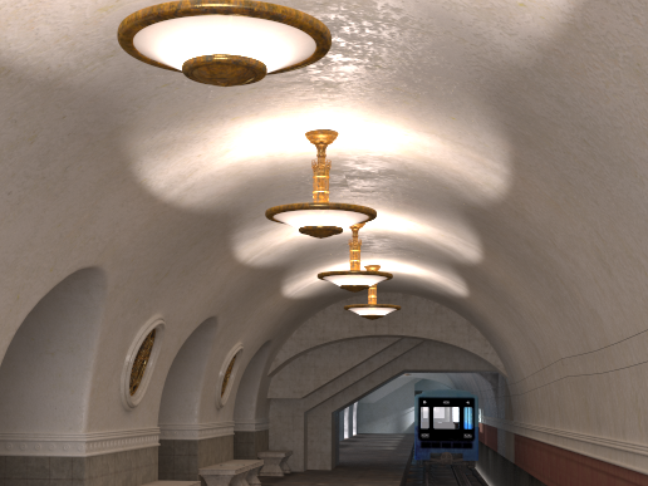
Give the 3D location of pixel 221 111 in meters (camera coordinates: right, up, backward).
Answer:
(-0.82, 1.05, -9.03)

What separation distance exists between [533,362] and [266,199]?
713 cm

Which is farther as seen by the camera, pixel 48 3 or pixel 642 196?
pixel 642 196

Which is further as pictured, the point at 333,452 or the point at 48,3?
the point at 333,452

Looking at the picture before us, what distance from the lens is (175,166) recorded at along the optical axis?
995 cm

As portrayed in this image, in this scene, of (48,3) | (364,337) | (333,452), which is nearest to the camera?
(48,3)

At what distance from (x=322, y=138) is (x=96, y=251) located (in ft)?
7.70

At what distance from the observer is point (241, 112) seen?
9.22 meters

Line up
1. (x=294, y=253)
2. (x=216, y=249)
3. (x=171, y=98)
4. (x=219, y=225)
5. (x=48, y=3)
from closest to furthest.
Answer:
1. (x=48, y=3)
2. (x=171, y=98)
3. (x=219, y=225)
4. (x=216, y=249)
5. (x=294, y=253)

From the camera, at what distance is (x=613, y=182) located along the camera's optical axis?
751 centimetres

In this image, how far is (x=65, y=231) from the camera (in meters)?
9.37

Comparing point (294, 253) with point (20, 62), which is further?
point (294, 253)

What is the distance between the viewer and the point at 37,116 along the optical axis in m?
7.39

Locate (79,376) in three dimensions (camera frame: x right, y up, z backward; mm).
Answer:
(-2639, -1436, -11892)

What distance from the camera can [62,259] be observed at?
9.69m

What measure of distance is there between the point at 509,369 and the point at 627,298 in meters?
13.9

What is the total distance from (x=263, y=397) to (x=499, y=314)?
765 centimetres

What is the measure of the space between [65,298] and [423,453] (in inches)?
1090

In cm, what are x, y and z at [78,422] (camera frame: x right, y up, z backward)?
(-265, -194, -1186)

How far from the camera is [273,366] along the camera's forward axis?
24.4 metres

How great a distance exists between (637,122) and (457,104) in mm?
2258

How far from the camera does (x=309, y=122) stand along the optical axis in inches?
386

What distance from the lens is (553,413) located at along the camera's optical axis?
55.1ft
